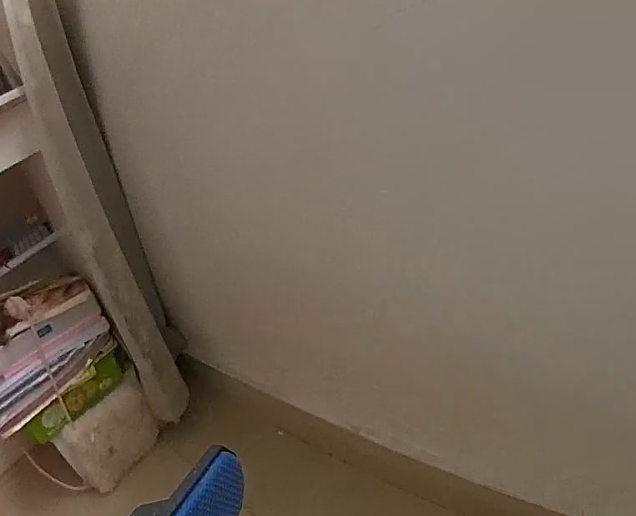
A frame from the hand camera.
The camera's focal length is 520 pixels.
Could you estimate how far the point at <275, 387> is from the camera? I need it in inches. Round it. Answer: 34 in.
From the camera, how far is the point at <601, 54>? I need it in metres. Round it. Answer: 0.26 m.
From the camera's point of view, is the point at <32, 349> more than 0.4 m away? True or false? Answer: True.
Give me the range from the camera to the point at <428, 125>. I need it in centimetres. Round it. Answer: 39 cm.
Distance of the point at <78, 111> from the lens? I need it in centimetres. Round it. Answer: 87 cm.
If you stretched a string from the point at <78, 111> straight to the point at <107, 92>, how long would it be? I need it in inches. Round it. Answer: 3 in.
